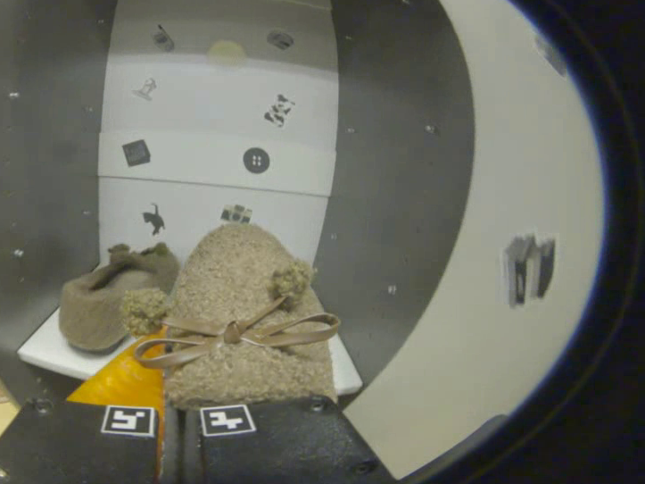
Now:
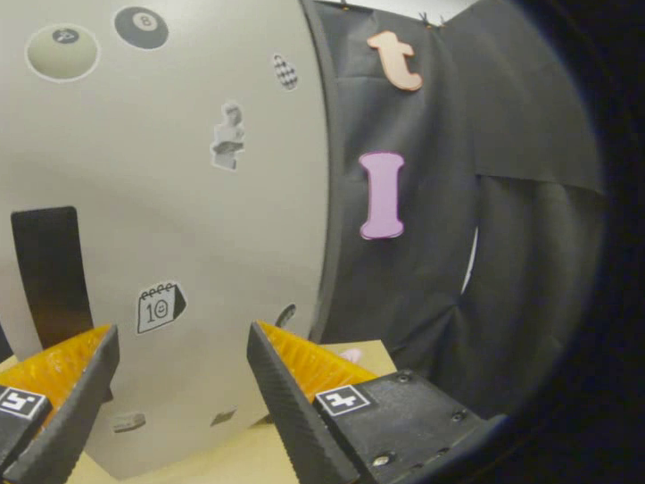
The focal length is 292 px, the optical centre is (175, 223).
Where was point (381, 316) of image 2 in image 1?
hidden
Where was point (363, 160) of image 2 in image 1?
hidden
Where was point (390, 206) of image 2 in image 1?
hidden
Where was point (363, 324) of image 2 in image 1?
hidden
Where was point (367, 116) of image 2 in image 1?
hidden
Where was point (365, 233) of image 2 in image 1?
hidden
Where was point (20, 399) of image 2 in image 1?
on the gripper
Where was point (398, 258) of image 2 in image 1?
hidden
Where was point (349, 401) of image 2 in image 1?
on the gripper
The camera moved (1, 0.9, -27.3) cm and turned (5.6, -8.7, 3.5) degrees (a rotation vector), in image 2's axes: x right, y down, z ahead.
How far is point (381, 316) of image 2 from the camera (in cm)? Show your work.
Same point in image 1: hidden, so can't triangulate
Estimated depth ≈ 82.2 cm
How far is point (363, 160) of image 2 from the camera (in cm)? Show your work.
Same point in image 1: hidden, so can't triangulate
Estimated depth ≈ 74.5 cm
